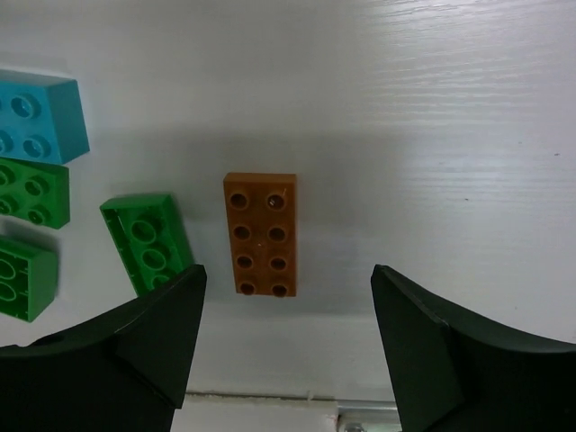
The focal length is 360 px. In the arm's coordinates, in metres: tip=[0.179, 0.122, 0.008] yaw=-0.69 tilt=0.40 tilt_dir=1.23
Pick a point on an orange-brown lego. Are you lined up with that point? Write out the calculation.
Orange-brown lego: at (261, 200)
Where the gripper would land: (293, 251)
Gap right in the image ≈ -0.013 m
Gap up in the image ≈ 0.025 m
Image right, in the arm's axes = (cos(yaw), sin(yaw)) = (cos(-0.69), sin(-0.69)) = (0.771, -0.637)
Image up, in the arm's axes = (-sin(yaw), cos(yaw)) = (0.637, 0.771)
Move = gap right × image right + gap up × image up = -0.013 × (0.771, -0.637) + 0.025 × (0.637, 0.771) = (0.006, 0.028) m
New position = tip + move = (0.179, 0.122) + (0.006, 0.028) = (0.185, 0.150) m
Length of the move = √(0.006² + 0.028²) = 0.029 m
Lined up (within 0.02 m)? 0.029 ≥ 0.02, so no
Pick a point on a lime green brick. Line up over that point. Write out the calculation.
Lime green brick: at (29, 267)
Where the gripper would land: (293, 251)
Gap right in the image ≈ -0.128 m
Gap up in the image ≈ -0.011 m
Image right, in the arm's axes = (cos(yaw), sin(yaw)) = (cos(-0.69), sin(-0.69)) = (0.771, -0.637)
Image up, in the arm's axes = (-sin(yaw), cos(yaw)) = (0.637, 0.771)
Move = gap right × image right + gap up × image up = -0.128 × (0.771, -0.637) + (-0.011) × (0.637, 0.771) = (-0.106, 0.073) m
New position = tip + move = (0.179, 0.122) + (-0.106, 0.073) = (0.073, 0.195) m
Length of the move = √((-0.106)² + 0.073²) = 0.129 m
Lined up before the move (within 0.02 m)? 0.129 ≥ 0.02, so no
